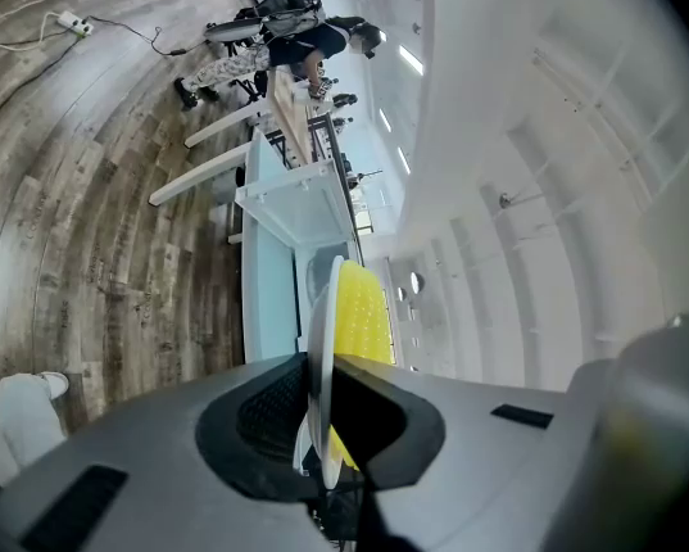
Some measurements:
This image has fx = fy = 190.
**Question:** Looking at this photo, what's the depth of the point at (284, 103)?
[A] 0.96 meters
[B] 0.52 meters
[C] 0.28 meters
**Answer:** [A] 0.96 meters

**Question:** how far the point at (440, 111) from the point at (146, 321)
[A] 3.36 meters
[B] 1.99 meters
**Answer:** [A] 3.36 meters

**Question:** Could you estimate how far the point at (440, 111) is from the camera?
[A] 2.87 meters
[B] 1.85 meters
[C] 1.20 meters
**Answer:** [B] 1.85 meters

**Question:** The point at (459, 321): how much farther than the point at (146, 321)?
[A] 2.07 meters
[B] 4.25 meters
**Answer:** [B] 4.25 meters

**Question:** Give the depth of the point at (195, 163) relative to the camera.
[A] 4.34 meters
[B] 1.66 meters
[C] 1.02 meters
[D] 2.68 meters
**Answer:** [C] 1.02 meters

